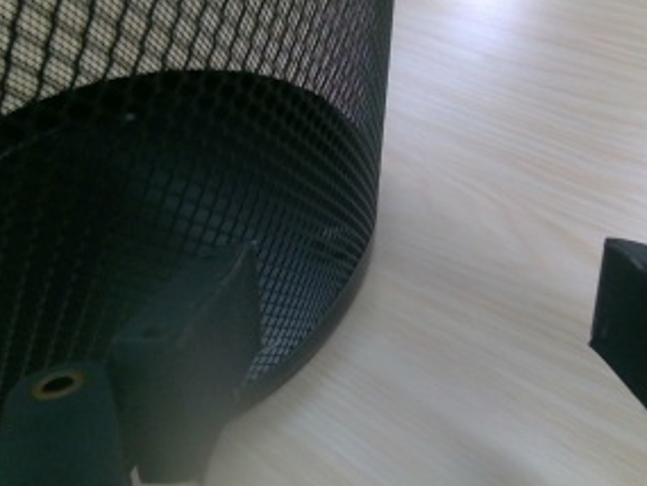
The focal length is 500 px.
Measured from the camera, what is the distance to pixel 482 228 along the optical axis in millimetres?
194

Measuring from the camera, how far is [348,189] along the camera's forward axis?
153 millimetres

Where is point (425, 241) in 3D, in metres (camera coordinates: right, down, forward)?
(0.041, 0.000, 0.192)

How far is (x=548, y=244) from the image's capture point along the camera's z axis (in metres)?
0.185

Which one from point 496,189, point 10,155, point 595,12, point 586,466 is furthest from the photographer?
point 595,12

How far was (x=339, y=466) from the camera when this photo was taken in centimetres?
14.1

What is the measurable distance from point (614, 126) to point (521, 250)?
10.0 centimetres

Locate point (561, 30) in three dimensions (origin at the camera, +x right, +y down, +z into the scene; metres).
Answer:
(0.151, -0.135, 0.294)

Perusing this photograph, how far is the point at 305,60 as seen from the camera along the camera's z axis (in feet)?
0.322

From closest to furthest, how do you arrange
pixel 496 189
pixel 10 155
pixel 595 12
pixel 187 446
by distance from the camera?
pixel 187 446 < pixel 10 155 < pixel 496 189 < pixel 595 12

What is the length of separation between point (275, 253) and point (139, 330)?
5.5cm

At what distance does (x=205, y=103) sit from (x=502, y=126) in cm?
18.7

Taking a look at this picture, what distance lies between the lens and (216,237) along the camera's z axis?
0.099m

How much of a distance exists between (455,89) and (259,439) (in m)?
0.201

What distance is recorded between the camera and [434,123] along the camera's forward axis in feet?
0.793

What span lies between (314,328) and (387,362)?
0.086ft

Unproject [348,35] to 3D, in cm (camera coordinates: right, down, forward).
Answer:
(0.6, -4.7, 11.1)

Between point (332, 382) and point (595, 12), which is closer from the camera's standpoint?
point (332, 382)

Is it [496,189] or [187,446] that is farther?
[496,189]

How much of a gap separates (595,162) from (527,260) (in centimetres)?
7.1

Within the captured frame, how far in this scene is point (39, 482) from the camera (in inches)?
1.98

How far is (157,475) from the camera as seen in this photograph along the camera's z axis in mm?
72
